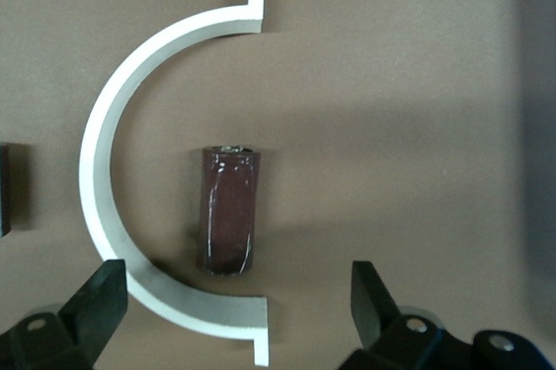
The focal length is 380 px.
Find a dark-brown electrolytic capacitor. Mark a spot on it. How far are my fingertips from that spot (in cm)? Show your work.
Where the fingertips would meet: at (238, 282), depth ≈ 16.4 cm
Dark-brown electrolytic capacitor: at (229, 209), depth ≈ 18.4 cm
Forward = object depth - fingertip depth = 18.4 - 16.4 = 2.0 cm
Right of the fingertips ≈ -0.6 cm
Down from the fingertips ≈ -2.7 cm
Total distance = sqrt(forward^2 + right^2 + down^2) = sqrt(2.0^2 + (-0.6)^2 + (-2.7)^2) = 3.4 cm
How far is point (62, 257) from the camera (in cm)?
20.8
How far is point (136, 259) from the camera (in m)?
0.201
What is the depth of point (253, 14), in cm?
17.9
